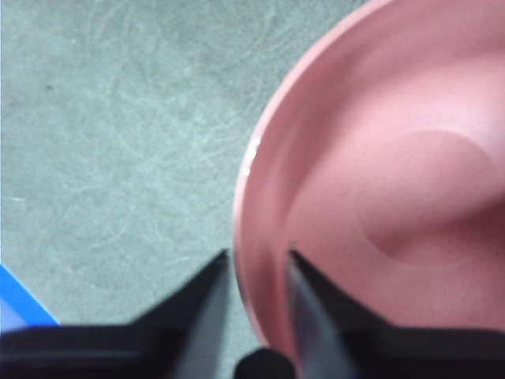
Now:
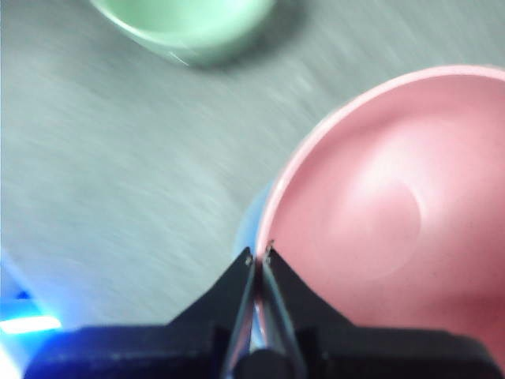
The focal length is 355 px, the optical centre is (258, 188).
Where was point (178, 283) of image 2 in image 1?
[161, 228]
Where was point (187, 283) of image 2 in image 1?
[173, 228]
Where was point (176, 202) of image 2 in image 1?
[141, 107]
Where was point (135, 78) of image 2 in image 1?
out of view
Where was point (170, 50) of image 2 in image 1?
out of view
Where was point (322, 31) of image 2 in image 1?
out of view
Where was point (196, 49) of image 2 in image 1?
out of view
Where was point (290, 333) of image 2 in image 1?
on the gripper
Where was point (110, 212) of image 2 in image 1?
[49, 129]
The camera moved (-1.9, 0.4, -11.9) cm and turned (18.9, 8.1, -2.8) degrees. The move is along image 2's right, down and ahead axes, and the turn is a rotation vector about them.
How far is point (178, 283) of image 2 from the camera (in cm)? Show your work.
Match in image 1: (161, 228)
Lens distortion: small
With the camera's turn undone = (161, 228) rotated by (-18.9, -8.1, 2.8) degrees = (86, 355)
Parallax in x = 86 − 178 = -92 px
Pixels from centre = 86 − 258 = -172 px
Depth = (focal length × move right − pixels from centre × move ahead) / parallax = (355 × (-1.9) − (-172) × (-11.9)) / (-92) = (-674.5 − 2046.8) / (-92) = -2721.3 / (-92) = 29.6 cm
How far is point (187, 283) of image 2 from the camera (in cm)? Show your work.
Match in image 1: (173, 228)
Lens distortion: small
With the camera's turn undone = (173, 228) rotated by (-18.9, -8.1, 2.8) degrees = (100, 355)
Parallax in x = 100 − 187 = -87 px
Pixels from centre = 100 − 258 = -158 px
Depth = (focal length × move right − pixels from centre × move ahead) / parallax = (355 × (-1.9) − (-158) × (-11.9)) / (-87) = (-674.5 − 1880.2) / (-87) = -2554.7 / (-87) = 29.4 cm
